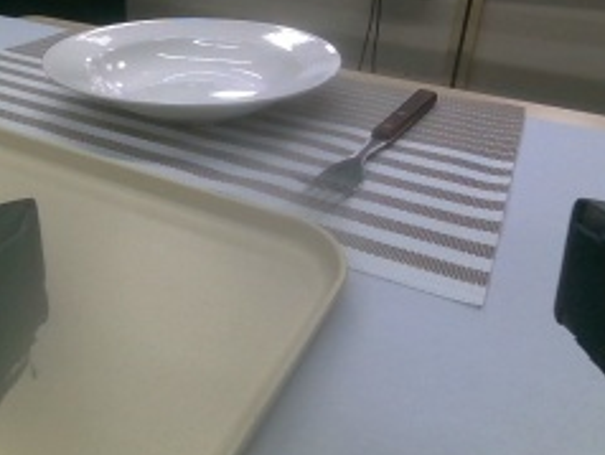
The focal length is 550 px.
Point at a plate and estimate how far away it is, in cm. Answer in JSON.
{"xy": [189, 69], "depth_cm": 45.6}
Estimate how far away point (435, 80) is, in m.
1.52
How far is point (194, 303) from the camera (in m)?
0.21
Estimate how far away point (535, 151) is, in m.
0.35
